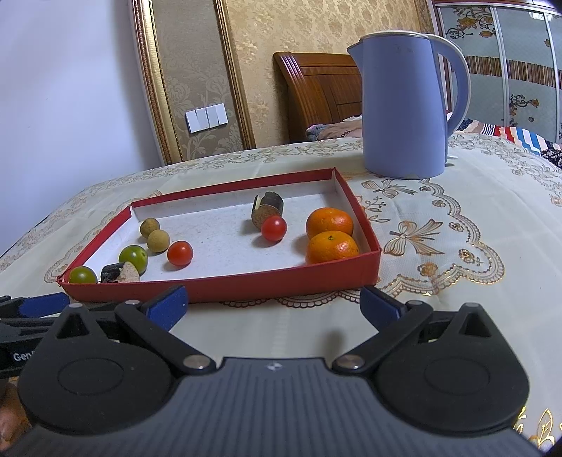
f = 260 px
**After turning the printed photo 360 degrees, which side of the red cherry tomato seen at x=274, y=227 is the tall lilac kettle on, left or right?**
right

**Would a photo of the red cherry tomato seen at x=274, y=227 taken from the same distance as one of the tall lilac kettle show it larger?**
no

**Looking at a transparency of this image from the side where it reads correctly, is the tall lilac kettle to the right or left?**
right

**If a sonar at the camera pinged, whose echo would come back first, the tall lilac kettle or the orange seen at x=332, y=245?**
the orange

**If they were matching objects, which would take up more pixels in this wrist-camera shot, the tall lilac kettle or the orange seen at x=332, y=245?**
the orange

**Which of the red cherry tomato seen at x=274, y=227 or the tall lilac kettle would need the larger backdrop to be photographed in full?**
the tall lilac kettle

